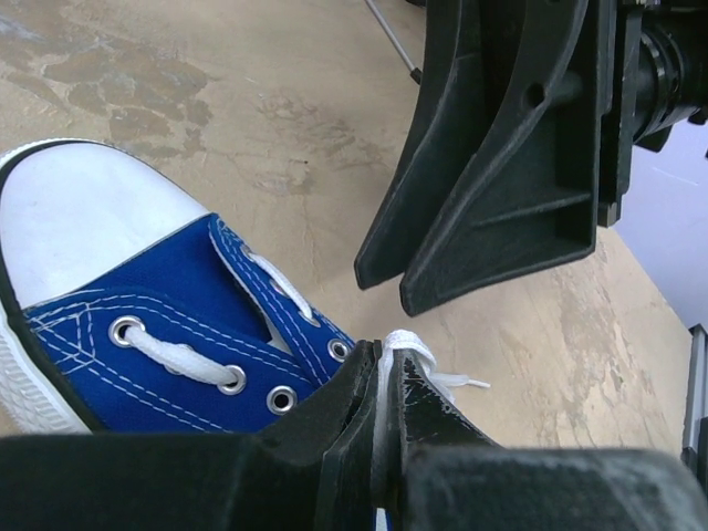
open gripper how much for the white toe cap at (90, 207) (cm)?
5.3

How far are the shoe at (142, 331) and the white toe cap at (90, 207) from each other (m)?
0.044

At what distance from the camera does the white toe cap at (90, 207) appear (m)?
0.149

